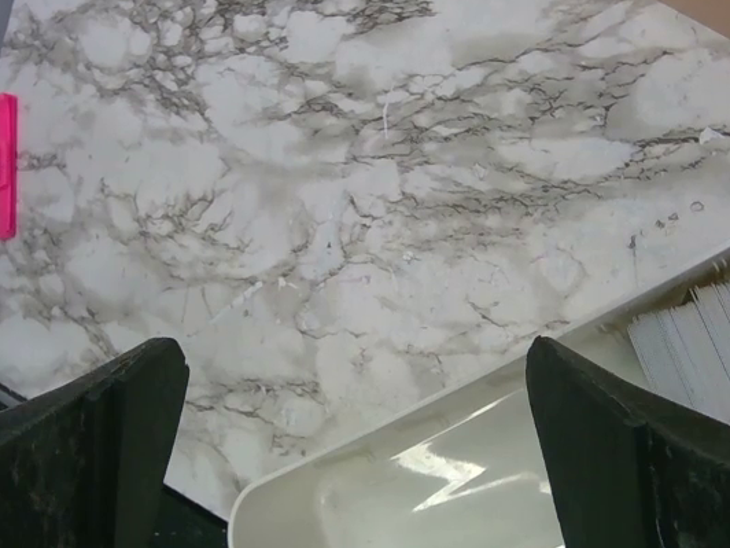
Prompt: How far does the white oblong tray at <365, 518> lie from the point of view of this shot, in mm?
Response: 362

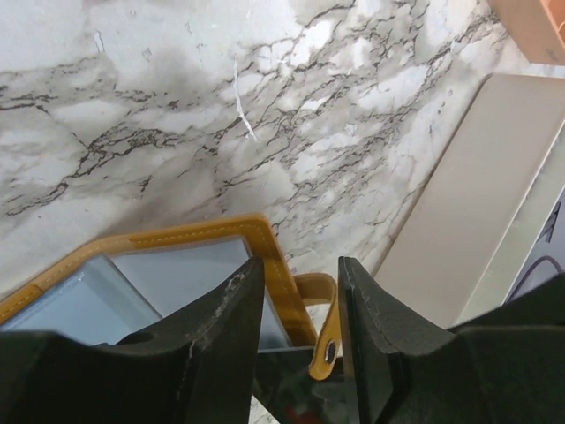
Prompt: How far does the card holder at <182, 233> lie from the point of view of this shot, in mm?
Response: 155

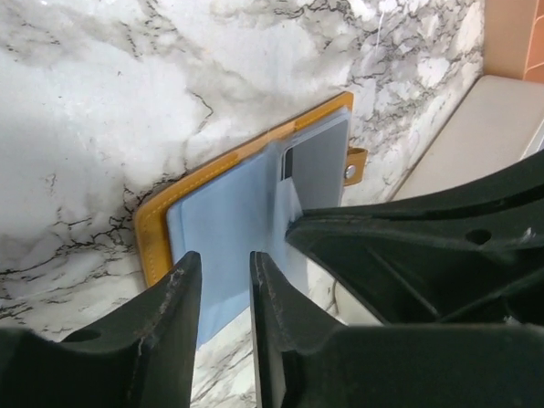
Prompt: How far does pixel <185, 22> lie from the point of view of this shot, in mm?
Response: 135

